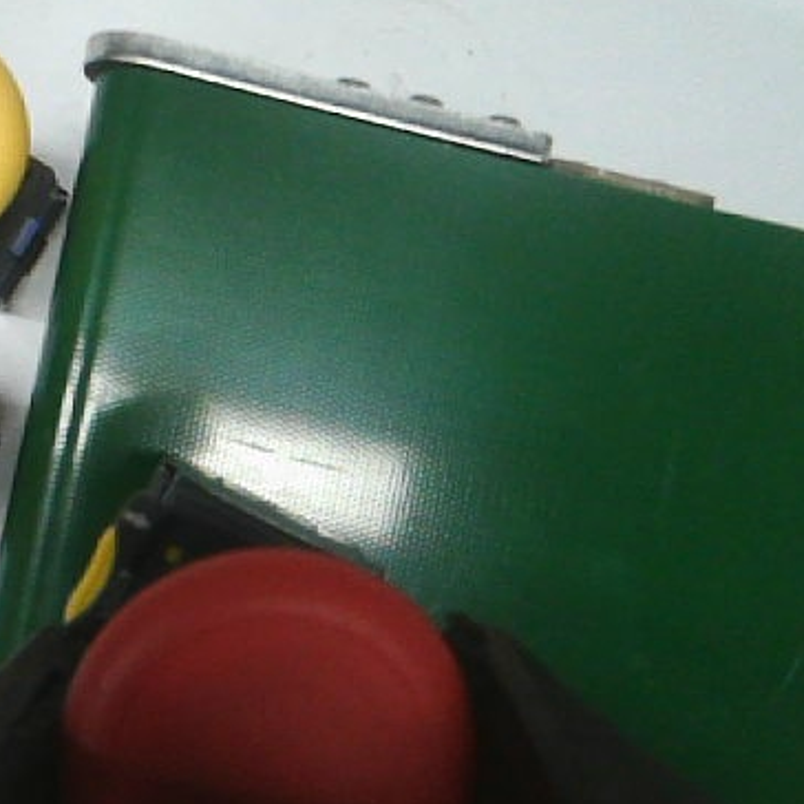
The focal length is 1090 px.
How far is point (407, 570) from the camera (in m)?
0.19
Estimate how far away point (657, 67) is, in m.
0.27
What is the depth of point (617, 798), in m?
0.08
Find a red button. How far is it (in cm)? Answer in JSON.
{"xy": [268, 714], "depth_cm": 9.7}
